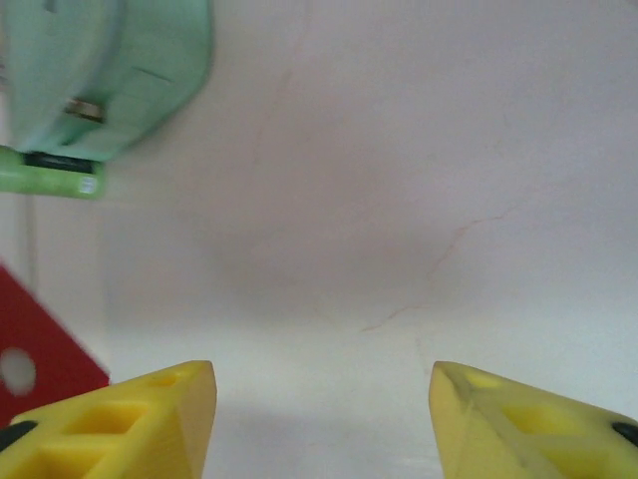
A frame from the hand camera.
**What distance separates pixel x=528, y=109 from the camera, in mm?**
178 millimeters

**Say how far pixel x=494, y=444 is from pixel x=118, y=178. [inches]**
18.6 inches

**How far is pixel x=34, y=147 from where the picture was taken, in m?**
0.390 meters

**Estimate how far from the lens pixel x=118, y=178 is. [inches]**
17.5 inches

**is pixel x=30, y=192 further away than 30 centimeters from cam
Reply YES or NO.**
YES

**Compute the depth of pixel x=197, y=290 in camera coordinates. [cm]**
34.3 centimeters

